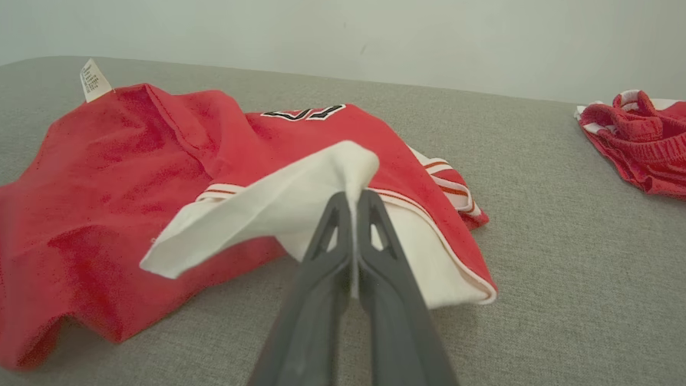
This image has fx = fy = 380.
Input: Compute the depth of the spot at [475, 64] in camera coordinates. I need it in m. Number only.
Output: 0.587
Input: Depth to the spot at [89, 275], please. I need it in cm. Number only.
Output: 19.3
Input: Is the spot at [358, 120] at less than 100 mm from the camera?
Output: no
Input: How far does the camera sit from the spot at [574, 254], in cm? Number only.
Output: 22.9
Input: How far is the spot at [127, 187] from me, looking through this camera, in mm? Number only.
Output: 239
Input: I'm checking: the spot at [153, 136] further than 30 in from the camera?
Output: no
